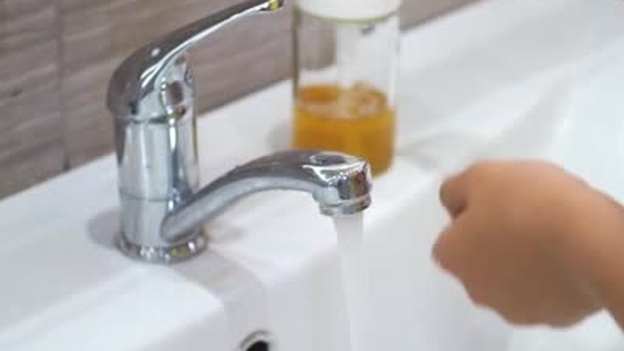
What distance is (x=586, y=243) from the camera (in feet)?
1.49

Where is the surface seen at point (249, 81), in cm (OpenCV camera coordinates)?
(-4, -6, 72)

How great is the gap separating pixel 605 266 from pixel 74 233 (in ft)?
0.89

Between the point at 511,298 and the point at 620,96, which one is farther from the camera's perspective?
the point at 620,96

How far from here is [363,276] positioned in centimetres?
54

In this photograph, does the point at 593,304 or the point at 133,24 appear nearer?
the point at 593,304

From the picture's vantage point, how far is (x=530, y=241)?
19.1 inches

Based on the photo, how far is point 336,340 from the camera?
0.61m

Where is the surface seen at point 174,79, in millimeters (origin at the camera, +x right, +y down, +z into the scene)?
(-61, -43, 521)

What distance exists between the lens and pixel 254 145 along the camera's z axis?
67 centimetres

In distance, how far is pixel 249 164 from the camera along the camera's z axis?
1.71 feet

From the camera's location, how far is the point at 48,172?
2.02ft

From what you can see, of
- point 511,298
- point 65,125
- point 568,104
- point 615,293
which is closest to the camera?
point 615,293

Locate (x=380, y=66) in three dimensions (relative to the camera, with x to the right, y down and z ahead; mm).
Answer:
(41, -65, 692)

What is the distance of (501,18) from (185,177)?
38 centimetres

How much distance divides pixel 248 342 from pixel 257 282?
3 cm

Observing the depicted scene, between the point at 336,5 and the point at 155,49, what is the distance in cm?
13

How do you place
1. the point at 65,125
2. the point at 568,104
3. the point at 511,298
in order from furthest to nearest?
1. the point at 568,104
2. the point at 65,125
3. the point at 511,298

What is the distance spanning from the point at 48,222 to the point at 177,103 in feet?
0.36

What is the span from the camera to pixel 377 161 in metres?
0.65

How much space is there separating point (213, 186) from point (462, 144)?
209 mm

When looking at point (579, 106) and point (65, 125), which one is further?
point (579, 106)

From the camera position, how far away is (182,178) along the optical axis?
1.82 feet
